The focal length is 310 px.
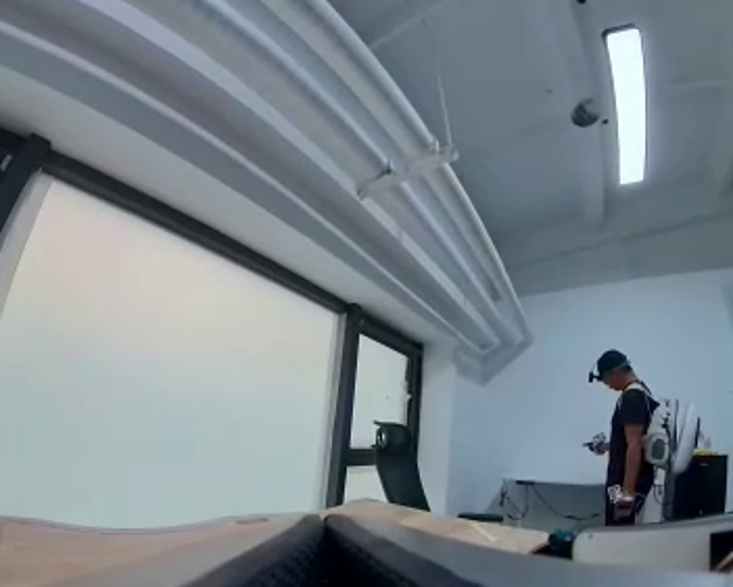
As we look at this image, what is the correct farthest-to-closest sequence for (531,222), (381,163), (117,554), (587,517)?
(531,222), (587,517), (381,163), (117,554)

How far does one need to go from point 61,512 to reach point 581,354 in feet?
11.70

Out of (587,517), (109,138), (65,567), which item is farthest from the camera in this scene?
(587,517)

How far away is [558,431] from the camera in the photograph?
240.4 cm

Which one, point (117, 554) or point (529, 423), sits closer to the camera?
point (117, 554)

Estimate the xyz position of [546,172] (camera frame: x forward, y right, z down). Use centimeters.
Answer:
(261.2, 156.7, -108.8)

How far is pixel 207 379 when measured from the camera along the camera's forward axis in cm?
108.5

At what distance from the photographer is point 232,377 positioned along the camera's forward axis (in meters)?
1.18

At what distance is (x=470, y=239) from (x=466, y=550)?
1.62 meters

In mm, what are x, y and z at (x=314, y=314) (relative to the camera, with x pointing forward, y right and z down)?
(1678, -280, 109)

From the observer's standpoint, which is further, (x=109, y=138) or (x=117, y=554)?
(x=109, y=138)

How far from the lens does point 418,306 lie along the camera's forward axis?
196.4 centimetres

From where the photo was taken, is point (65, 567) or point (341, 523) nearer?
point (341, 523)

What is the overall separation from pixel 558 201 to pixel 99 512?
3.89 meters

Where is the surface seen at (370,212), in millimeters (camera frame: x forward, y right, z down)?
(1443, 22, -370)

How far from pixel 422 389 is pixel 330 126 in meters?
1.94

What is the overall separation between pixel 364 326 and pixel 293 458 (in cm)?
88.6

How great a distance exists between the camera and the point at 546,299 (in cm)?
304.5

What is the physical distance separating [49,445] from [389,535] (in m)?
1.10

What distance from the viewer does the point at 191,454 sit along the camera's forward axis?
0.94 metres

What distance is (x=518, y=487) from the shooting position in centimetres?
210.4

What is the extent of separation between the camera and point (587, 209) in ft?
9.63

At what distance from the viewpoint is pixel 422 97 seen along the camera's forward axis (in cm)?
210.2
